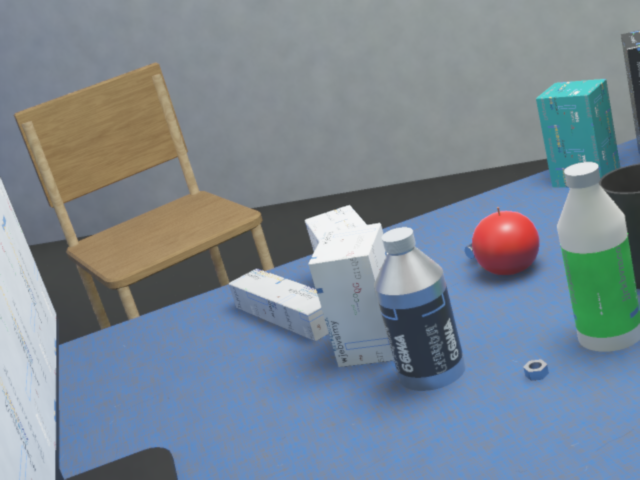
(1) Would the box at [352, 293] be more than 66 inches from the camera in this shot?
A. No
B. Yes
Solution: A.
(2) What depth does the camera see the spot at pixel [336, 327] at?
A. 21.8 inches
B. 39.7 inches
Solution: B.
(3) what is distance between the bottle at [417, 315] and the box at [352, 293]
A. 1.9 inches
B. 8.1 inches
C. 3.9 inches
D. 0.9 inches
Solution: C.
(4) So is the bottle at [417, 315] further from the camera than 70 inches, would you say?
A. No
B. Yes
Solution: A.
(5) What's farther from the viewpoint: the spot at pixel [600, 167] or the spot at pixel [87, 408]?
A. the spot at pixel [600, 167]
B. the spot at pixel [87, 408]
Solution: A.
(6) Depth to the spot at pixel [326, 316], please.
A. 21.8 inches
B. 39.6 inches
Solution: B.
(7) I want to know how far the spot at pixel [627, 183] is from the spot at pixel [387, 111].
A. 168.0 inches
B. 108.4 inches
Solution: B.
(8) If you stretched a string from the spot at pixel [545, 76] straight to the spot at pixel [600, 167], how long would it be?
A. 93.3 inches
B. 42.9 inches
C. 202.8 inches
Solution: A.
